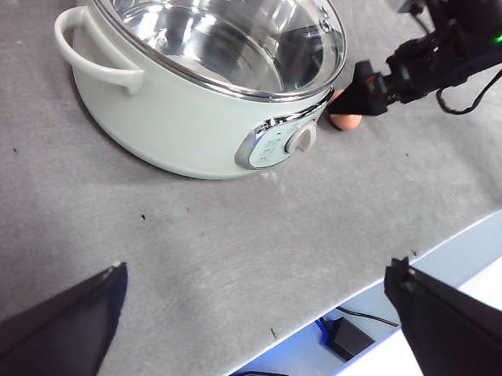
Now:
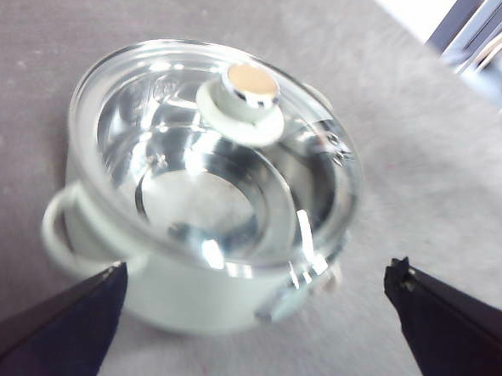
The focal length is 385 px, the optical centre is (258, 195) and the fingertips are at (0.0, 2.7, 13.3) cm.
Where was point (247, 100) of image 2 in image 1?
out of view
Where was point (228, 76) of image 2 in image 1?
out of view
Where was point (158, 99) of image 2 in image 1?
out of view
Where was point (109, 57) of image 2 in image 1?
out of view
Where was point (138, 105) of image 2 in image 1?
out of view
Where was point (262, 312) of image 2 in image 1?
[243, 155]
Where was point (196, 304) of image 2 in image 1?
[186, 130]
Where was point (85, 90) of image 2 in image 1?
out of view
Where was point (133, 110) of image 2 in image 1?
out of view
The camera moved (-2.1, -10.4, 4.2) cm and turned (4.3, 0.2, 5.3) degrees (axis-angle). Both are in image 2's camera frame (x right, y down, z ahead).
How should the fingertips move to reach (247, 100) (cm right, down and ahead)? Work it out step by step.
Same point in image 1: out of view, so can't triangulate
Estimated depth ≈ 27.1 cm
Right of the camera = (x - centre x) × depth / focal length = (247 - 258) × 27.1 / 385 = -0.8 cm
Down from the camera = (y - centre y) × depth / focal length = (100 - 195) × 27.1 / 385 = -6.7 cm
Offset = (right, down, depth) - fingertips = (-0.8, -6.7, 27.1) - (0.0, 2.7, 13.3) = (-0.8, -9.4, 13.8) cm
Is that point where the fingertips would close? no
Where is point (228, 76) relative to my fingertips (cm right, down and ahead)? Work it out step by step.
Same point in image 1: out of view, so can't triangulate
Estimated depth ≈ 27.4 cm
Right of the camera = (x - centre x) × depth / focal length = (228 - 258) × 27.4 / 385 = -2.1 cm
Down from the camera = (y - centre y) × depth / focal length = (76 - 195) × 27.4 / 385 = -8.5 cm
Offset = (right, down, depth) - fingertips = (-2.1, -8.5, 27.4) - (0.0, 2.7, 13.3) = (-2.1, -11.2, 14.1) cm
Is that point where the fingertips would close? no
